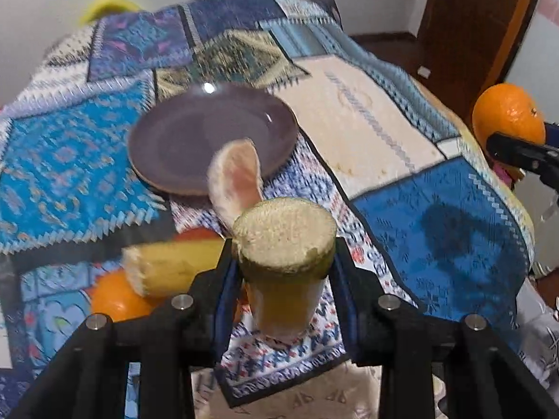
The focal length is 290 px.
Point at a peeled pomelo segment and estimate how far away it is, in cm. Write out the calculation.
Position in the image: (238, 179)
Endpoints: (207, 189), (261, 180)
Span in pixels = √((261 − 207)² + (189 − 180)²) = 55 px
Actual span ≈ 4.8 cm
Distance from the camera = focal length × actual span / span in pixels = 290 × 4.8 / 55 = 25.3 cm
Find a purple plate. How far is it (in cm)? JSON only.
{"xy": [191, 145], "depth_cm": 32.1}
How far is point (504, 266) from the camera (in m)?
0.250
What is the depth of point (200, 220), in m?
0.263
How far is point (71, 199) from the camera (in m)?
0.254
